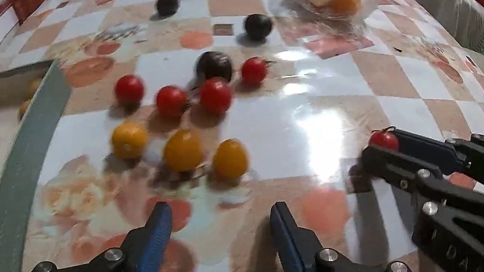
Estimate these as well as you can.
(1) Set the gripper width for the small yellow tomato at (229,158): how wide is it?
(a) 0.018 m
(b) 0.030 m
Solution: (a) 0.018 m
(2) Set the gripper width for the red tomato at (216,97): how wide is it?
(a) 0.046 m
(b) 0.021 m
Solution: (b) 0.021 m
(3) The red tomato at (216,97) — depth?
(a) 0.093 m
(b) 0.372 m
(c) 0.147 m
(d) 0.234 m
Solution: (c) 0.147 m
